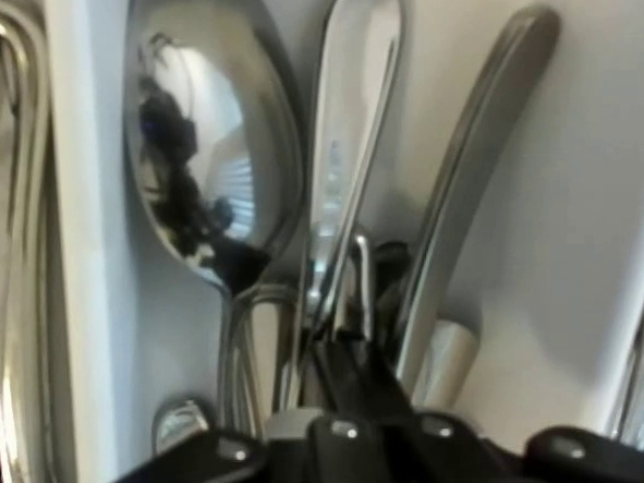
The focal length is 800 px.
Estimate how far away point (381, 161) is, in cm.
15.9
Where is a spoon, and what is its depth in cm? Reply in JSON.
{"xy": [214, 152], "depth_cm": 14.8}
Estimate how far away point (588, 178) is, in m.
0.151
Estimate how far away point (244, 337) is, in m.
0.166
